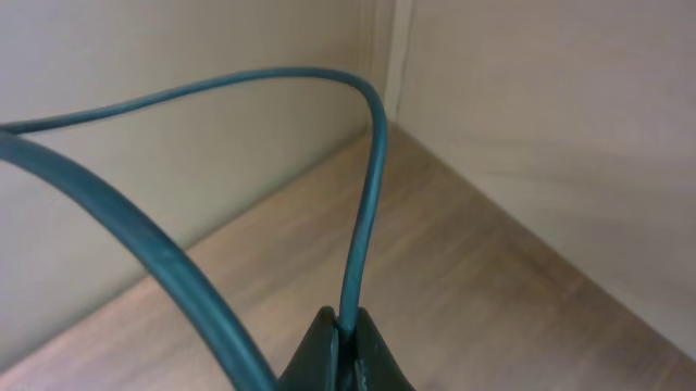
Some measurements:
Say the depth of point (603, 176).
37.7 cm

How much deeper does point (587, 265) sit in the image than point (611, 87)?
14.4 cm

How far does the camera sit from point (174, 138)?
38.0 cm

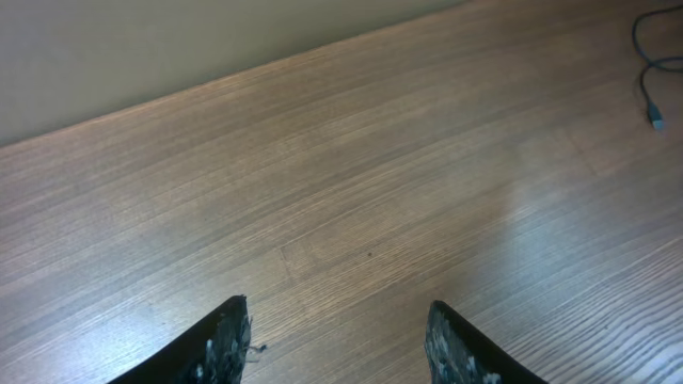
Say the depth of point (120, 154).
47.4 cm

How far does the camera sit from point (298, 241)?
45.0 cm

